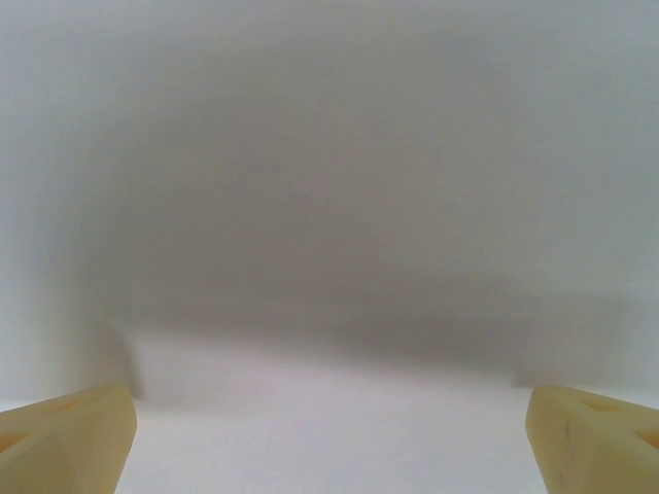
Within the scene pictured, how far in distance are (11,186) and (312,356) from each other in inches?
2.92

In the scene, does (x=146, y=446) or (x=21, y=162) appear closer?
(x=21, y=162)

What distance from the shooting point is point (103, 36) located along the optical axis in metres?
0.074

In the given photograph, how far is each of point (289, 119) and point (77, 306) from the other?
6.4 cm

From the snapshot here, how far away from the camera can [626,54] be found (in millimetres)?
79

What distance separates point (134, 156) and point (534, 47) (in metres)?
0.082

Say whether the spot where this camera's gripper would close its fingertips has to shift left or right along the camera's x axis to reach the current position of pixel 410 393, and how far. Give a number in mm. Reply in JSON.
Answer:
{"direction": "right", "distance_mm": 20}

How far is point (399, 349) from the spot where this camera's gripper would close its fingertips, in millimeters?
20

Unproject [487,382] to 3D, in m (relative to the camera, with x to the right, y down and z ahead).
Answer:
(0.040, 0.033, 0.102)

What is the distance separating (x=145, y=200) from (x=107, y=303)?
0.087 ft

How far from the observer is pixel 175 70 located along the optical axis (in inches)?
3.02

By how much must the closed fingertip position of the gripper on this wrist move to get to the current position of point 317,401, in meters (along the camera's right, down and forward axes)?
(-0.004, 0.003, 0.009)

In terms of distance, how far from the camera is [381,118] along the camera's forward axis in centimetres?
8.1

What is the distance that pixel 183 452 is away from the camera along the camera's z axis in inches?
4.15

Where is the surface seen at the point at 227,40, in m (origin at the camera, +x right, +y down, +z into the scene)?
(-0.019, -0.040, 0.075)

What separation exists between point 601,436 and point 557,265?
0.038 metres

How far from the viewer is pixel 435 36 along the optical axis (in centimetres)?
7.7

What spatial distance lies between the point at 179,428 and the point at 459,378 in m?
0.072

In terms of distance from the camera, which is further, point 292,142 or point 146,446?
point 146,446

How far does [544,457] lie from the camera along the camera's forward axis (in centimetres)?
8.7

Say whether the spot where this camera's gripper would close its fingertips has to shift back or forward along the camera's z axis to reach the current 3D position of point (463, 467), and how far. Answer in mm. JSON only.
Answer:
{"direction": "forward", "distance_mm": 18}

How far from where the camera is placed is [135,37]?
75 millimetres

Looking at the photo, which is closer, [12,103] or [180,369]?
[12,103]

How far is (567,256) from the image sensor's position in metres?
0.092

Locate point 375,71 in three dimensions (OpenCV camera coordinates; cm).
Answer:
(0.9, -3.5, 7.8)
